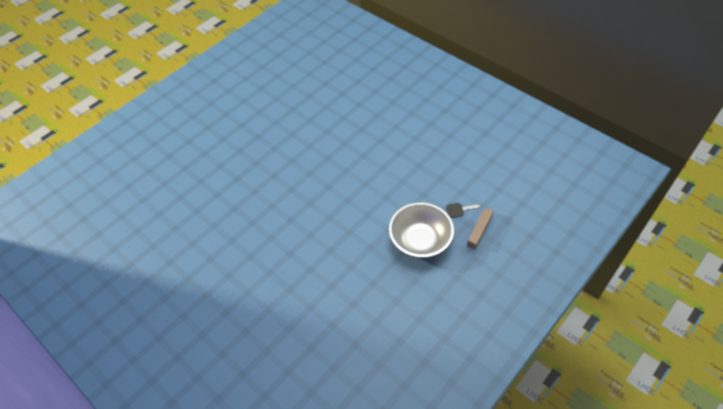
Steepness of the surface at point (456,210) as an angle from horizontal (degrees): 0
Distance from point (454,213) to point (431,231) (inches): 2.1
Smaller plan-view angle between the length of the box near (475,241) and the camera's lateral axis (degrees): 61
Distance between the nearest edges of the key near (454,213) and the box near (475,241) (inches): 0.5
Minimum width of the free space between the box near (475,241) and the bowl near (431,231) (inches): 1.0
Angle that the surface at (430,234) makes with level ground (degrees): 1
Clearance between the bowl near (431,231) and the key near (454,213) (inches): 1.0
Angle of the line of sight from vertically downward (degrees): 35
